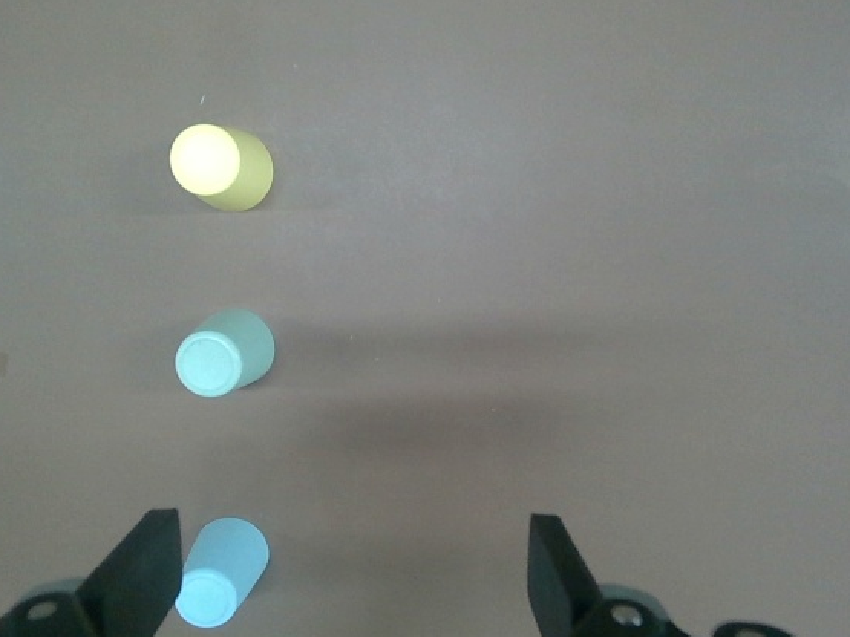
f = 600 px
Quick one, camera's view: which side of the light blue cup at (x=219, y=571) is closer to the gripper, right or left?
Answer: right
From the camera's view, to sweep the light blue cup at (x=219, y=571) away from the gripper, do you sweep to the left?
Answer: yes
